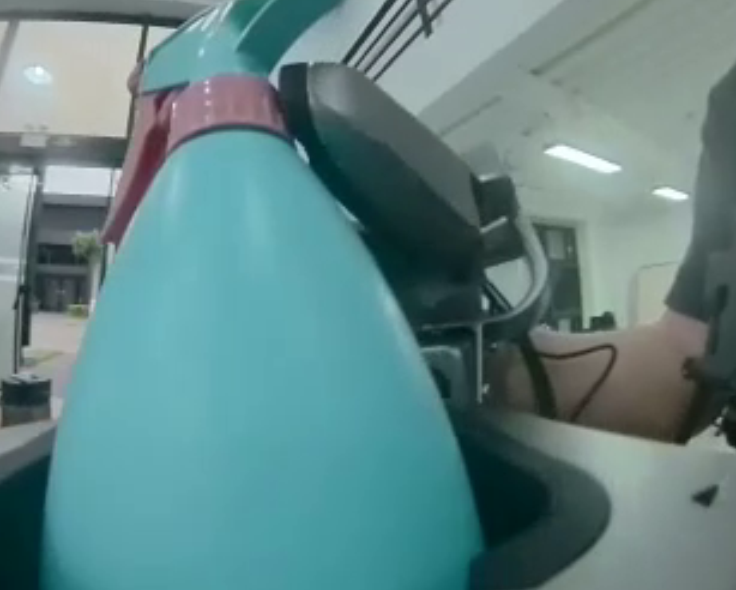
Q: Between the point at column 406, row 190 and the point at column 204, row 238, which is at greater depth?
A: The point at column 406, row 190
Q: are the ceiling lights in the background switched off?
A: no, the ceiling lights are on.
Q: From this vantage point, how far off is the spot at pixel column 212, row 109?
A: 0.077 meters
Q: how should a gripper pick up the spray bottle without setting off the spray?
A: grip the body, avoid the trigger
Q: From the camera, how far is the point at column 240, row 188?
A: 0.065 meters
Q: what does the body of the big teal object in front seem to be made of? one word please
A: plastic
